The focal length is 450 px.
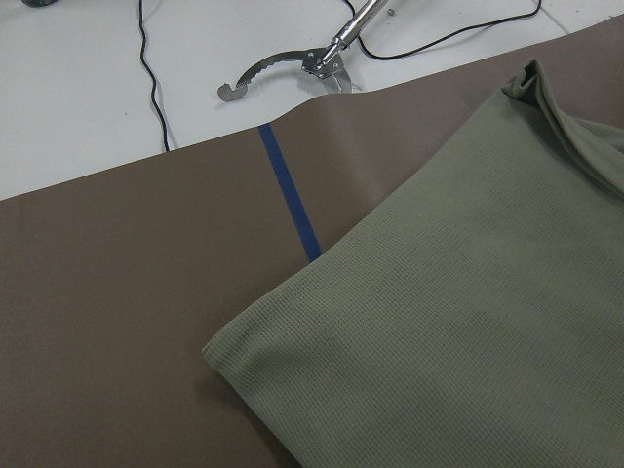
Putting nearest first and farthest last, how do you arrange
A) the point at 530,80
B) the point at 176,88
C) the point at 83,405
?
the point at 83,405 < the point at 530,80 < the point at 176,88

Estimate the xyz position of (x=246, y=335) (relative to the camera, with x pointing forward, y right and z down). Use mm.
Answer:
(274, -40, 60)

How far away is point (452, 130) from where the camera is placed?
35.1 centimetres

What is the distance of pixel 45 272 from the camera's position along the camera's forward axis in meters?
0.309

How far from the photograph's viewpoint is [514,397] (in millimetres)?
247

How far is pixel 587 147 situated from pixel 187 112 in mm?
405

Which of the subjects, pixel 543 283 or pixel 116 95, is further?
pixel 116 95

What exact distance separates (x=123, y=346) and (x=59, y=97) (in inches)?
16.31

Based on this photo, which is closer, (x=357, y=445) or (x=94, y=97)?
(x=357, y=445)

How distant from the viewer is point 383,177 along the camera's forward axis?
32.9 centimetres

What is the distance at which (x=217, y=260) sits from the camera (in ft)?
0.999

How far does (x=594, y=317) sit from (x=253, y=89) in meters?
0.424

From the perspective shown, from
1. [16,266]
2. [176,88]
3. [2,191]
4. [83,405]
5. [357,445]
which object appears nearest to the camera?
[357,445]

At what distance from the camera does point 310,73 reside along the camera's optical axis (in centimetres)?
52.6

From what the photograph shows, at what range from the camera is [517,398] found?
24.6 cm

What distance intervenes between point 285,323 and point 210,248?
77mm

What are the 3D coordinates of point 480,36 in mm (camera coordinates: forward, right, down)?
(569, 211, -251)

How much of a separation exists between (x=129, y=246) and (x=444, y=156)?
23.5cm

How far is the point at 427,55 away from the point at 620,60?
22.7 cm

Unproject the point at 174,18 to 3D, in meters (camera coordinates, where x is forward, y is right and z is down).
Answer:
(0.624, -0.191, -0.302)

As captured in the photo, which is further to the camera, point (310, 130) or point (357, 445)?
point (310, 130)

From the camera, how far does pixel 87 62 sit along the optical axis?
586mm

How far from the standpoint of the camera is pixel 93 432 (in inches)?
9.99
